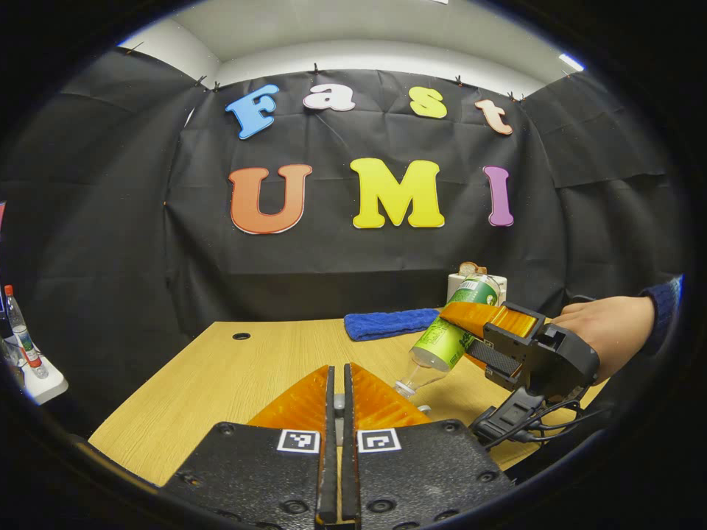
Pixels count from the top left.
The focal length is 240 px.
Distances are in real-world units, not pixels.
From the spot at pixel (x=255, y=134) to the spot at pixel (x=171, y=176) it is 39.0 cm.
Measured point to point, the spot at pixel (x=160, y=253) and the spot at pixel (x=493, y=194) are 128.5 cm apart.
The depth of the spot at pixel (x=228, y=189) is 72.3 cm.
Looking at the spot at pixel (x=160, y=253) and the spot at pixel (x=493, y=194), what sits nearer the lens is the spot at pixel (x=160, y=253).
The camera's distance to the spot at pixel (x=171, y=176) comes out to 65.5 cm.
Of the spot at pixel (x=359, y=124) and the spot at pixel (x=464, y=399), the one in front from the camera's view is the spot at pixel (x=464, y=399).
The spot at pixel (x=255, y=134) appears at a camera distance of 73.3 cm.
